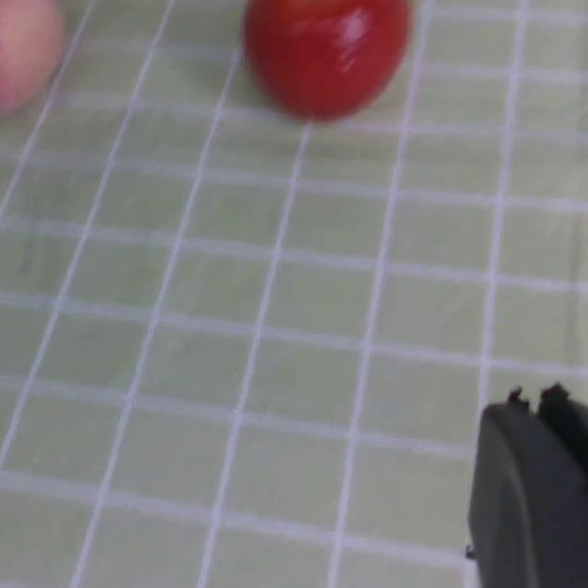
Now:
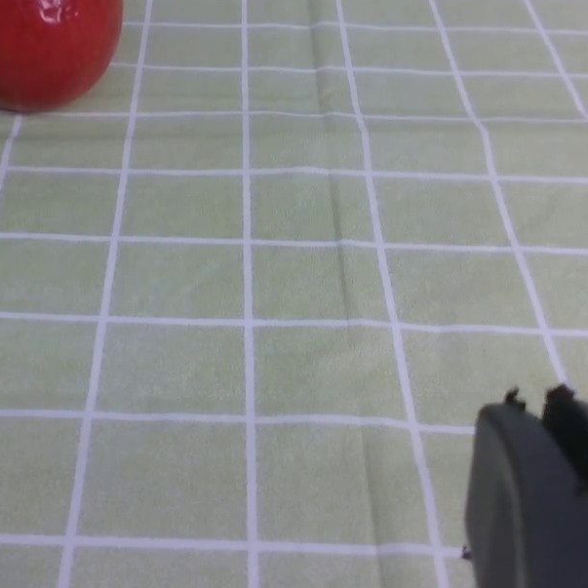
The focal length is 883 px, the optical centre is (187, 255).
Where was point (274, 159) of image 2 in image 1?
[528, 189]
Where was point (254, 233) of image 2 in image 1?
[500, 269]
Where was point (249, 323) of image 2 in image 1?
[485, 361]
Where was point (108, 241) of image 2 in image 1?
[375, 268]
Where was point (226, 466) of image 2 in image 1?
[456, 489]
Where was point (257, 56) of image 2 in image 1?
[527, 59]
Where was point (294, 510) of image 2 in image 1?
hidden
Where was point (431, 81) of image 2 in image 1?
out of view
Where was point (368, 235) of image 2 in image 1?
out of view
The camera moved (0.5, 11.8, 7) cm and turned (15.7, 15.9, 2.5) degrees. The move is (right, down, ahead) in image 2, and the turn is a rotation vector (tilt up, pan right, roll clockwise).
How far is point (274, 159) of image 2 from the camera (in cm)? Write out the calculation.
Match in image 1: (528, 189)
Lens distortion: small
Corrected for the turn = (528, 189) rotated by (-15.7, -15.9, -2.5) degrees = (272, 422)
Shift in y = 422 - 159 = 263 px
Pixels from centre = 422 - 255 = 167 px
Depth = (focal length * move down - pixels from centre * move ahead) / shift = (883 * 11.8 - 167 * 7) / 263 = (10419.4 - 1169) / 263 = 9250.4 / 263 = 35.2 cm
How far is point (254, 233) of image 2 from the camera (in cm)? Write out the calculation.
Match in image 1: (500, 269)
Lens distortion: small
Corrected for the turn = (500, 269) rotated by (-15.7, -15.9, -2.5) degrees = (254, 503)
Shift in y = 503 - 233 = 270 px
Pixels from centre = 503 - 255 = 248 px
Depth = (focal length * move down - pixels from centre * move ahead) / shift = (883 * 11.8 - 248 * 7) / 270 = (10419.4 - 1736) / 270 = 8683.4 / 270 = 32.2 cm
